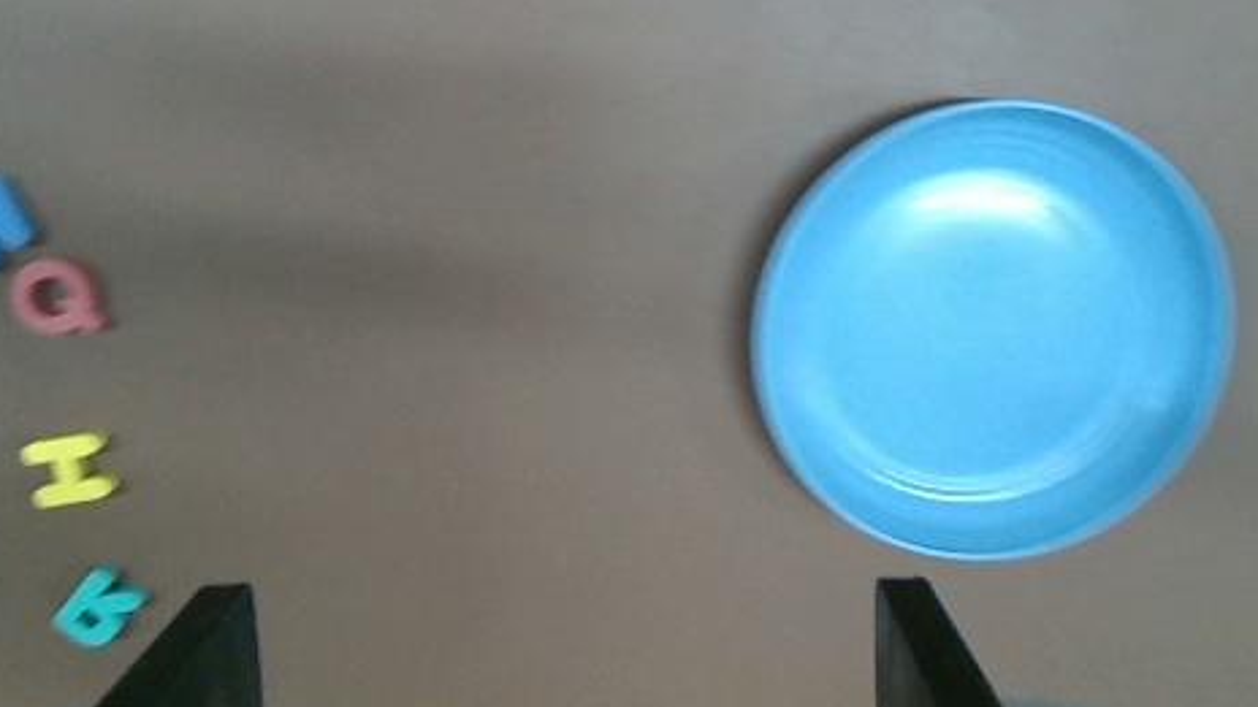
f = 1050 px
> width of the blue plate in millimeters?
199 millimeters.
